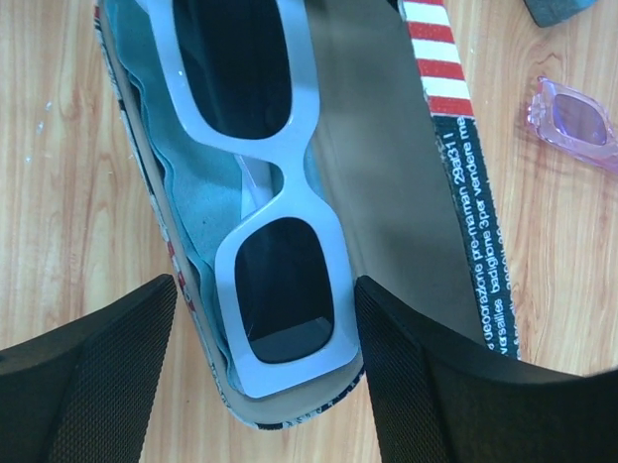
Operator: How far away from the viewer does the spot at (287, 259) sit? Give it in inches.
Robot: Roughly 5.5in.
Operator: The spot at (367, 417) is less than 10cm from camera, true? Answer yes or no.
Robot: No.
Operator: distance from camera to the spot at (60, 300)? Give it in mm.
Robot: Its depth is about 205mm.
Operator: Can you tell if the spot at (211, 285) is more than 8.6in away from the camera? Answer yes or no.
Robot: No.
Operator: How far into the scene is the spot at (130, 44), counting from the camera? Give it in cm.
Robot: It's 11.6cm away.
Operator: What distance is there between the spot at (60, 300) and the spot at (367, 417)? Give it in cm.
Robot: Estimated: 20.0cm.
